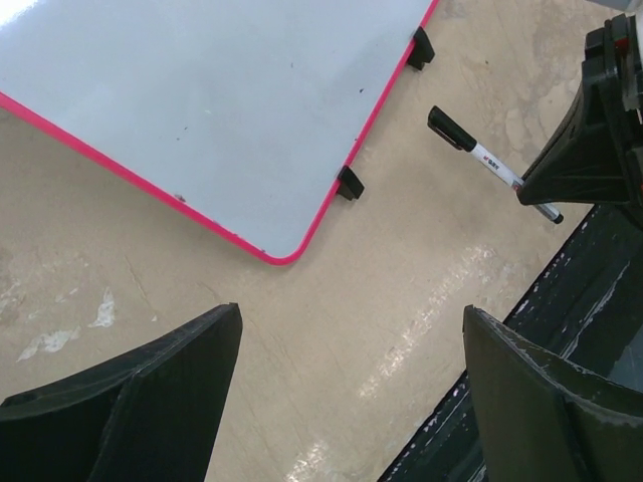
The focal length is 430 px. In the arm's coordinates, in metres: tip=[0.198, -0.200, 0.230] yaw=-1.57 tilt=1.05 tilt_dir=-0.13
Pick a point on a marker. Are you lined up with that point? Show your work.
Marker: at (444, 126)
Going straight down, the gripper lands at: (300, 323)
Offset right in the picture ≈ 0.090 m
Offset up in the picture ≈ 0.140 m
Picture right, in the arm's axes = (cos(yaw), sin(yaw)) = (cos(-1.57), sin(-1.57)) = (0.001, -1.000)
Picture up, in the arm's axes = (-sin(yaw), cos(yaw)) = (1.000, 0.001)
Move = offset right × picture right + offset up × picture up = 0.090 × (0.001, -1.000) + 0.140 × (1.000, 0.001) = (0.140, -0.090) m
Target = tip + move = (0.198, -0.200) + (0.140, -0.090) = (0.338, -0.290) m
Length of the move = √(0.140² + (-0.090)²) = 0.166 m
Lined up (within 0.02 m)? 0.166 ≥ 0.02, so no
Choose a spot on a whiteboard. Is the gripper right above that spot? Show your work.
Whiteboard: at (216, 95)
Going straight down, the gripper lands at: (300, 323)
Offset right in the picture ≈ -0.067 m
Offset up in the picture ≈ 0.142 m
Picture right, in the arm's axes = (cos(yaw), sin(yaw)) = (cos(-1.57), sin(-1.57)) = (0.001, -1.000)
Picture up, in the arm's axes = (-sin(yaw), cos(yaw)) = (1.000, 0.001)
Move = offset right × picture right + offset up × picture up = -0.067 × (0.001, -1.000) + 0.142 × (1.000, 0.001) = (0.142, 0.067) m
Target = tip + move = (0.198, -0.200) + (0.142, 0.067) = (0.340, -0.133) m
Length of the move = √(0.142² + 0.067²) = 0.157 m
Lined up (within 0.02 m)? 0.157 ≥ 0.02, so no
